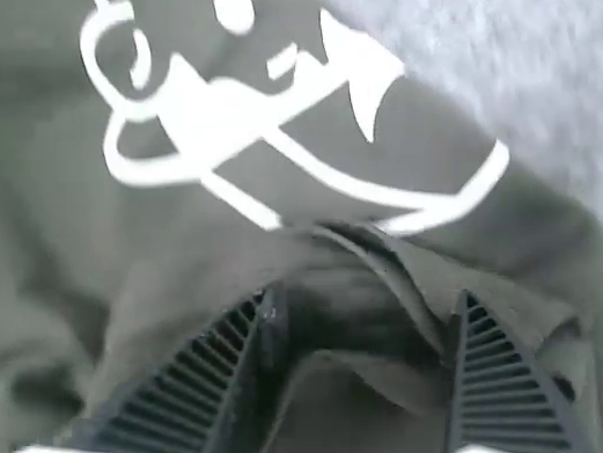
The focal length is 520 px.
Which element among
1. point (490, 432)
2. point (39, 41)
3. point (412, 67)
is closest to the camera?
point (490, 432)

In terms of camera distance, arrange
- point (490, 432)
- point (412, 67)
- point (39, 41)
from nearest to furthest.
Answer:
point (490, 432)
point (39, 41)
point (412, 67)

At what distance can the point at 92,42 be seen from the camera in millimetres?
136

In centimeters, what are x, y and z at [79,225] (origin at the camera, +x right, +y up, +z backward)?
(-5.7, 0.0, -13.7)

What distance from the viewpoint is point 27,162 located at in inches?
5.32

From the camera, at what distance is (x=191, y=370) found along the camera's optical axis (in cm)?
9.9

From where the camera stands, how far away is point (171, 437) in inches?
3.35

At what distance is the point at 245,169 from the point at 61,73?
0.170ft

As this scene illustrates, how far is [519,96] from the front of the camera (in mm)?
166

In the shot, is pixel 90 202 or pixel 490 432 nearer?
pixel 490 432

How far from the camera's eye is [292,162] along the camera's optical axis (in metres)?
0.143

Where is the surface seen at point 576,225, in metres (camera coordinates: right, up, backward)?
(0.077, 0.000, -0.142)

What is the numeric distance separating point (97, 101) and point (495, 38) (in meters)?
0.123

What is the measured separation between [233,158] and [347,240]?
0.038 metres

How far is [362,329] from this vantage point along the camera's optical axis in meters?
0.140

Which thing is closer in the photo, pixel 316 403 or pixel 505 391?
pixel 505 391

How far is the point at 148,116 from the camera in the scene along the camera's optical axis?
0.139 meters

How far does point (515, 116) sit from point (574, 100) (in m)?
0.022

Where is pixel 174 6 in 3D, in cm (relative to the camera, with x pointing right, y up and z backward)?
(-3.5, 6.0, -14.4)

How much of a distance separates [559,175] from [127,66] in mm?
134

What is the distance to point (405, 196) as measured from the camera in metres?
0.145

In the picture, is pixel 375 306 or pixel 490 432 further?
pixel 375 306

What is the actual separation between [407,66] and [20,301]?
12.7cm
